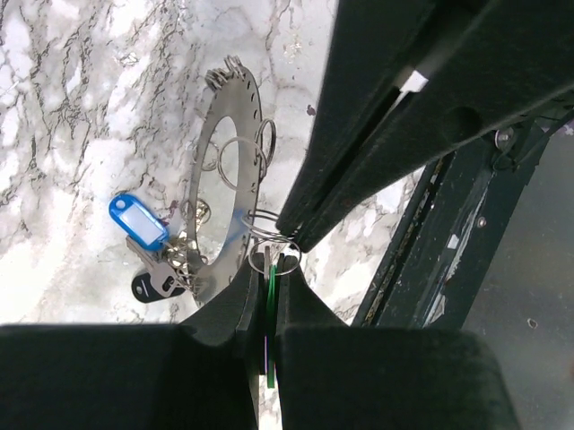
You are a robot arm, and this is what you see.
Side to side, the width of the blue-tagged key is about 2 cm.
Taking its longest dimension, the blue-tagged key measures about 5 cm.
The z-distance from the camera to the blue-tagged key is 25 cm.
